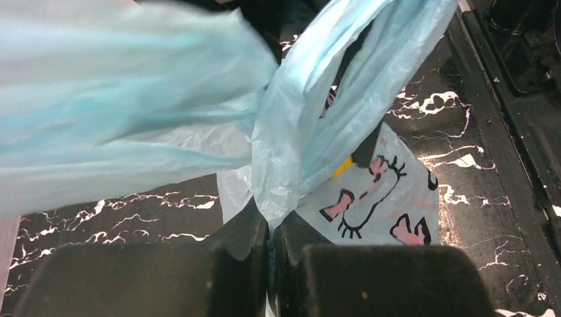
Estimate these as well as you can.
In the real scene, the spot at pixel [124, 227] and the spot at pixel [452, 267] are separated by 460 mm, point to point.
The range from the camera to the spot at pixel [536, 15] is 304 mm.
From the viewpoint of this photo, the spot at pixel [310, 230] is 90 mm away.
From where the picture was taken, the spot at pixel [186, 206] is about 395 mm away.
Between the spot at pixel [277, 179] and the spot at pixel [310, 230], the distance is 27 mm.
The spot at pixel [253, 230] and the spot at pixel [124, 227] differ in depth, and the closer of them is the spot at pixel [253, 230].
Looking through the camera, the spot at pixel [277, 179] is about 110 mm away.
